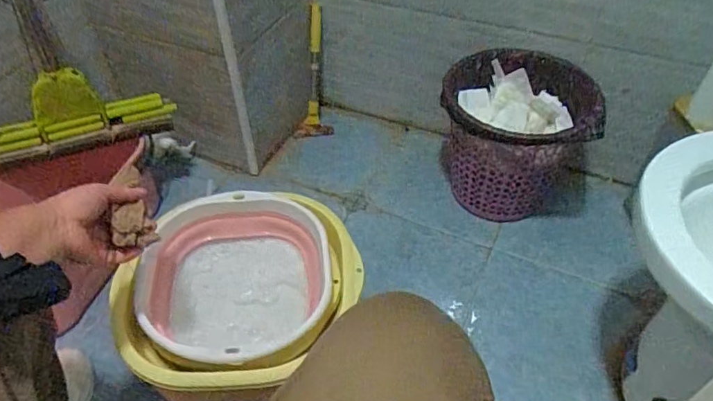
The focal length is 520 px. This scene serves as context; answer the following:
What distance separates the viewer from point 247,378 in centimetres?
65.9

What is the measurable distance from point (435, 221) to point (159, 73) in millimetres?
649

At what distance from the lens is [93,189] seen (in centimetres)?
54.9

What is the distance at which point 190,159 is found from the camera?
3.915 ft

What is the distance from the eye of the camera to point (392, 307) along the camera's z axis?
1.376 feet

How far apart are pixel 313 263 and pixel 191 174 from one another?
20.46 inches

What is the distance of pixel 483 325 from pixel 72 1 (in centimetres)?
99.7

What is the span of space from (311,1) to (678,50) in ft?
2.373

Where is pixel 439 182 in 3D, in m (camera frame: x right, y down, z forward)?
(0.175, -0.038, 1.104)

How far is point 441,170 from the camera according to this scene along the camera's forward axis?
3.580ft

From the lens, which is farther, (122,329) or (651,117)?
(651,117)

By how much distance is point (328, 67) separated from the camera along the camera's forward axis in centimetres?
133.1

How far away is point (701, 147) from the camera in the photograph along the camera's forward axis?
676mm

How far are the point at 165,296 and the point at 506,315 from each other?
1.905ft

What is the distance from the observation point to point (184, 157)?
119.3cm

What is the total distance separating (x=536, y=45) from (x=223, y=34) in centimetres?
62.6

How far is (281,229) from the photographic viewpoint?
85.5 centimetres

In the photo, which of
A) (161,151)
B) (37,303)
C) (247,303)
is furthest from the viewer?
(161,151)

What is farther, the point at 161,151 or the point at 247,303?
the point at 161,151

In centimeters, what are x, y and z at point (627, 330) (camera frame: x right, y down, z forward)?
(46.5, 22.3, 90.9)

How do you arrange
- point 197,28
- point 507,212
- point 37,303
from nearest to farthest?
point 37,303 < point 197,28 < point 507,212

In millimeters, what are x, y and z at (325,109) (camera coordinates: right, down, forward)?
(-80, -234, 1335)

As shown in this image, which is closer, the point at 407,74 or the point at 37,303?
the point at 37,303
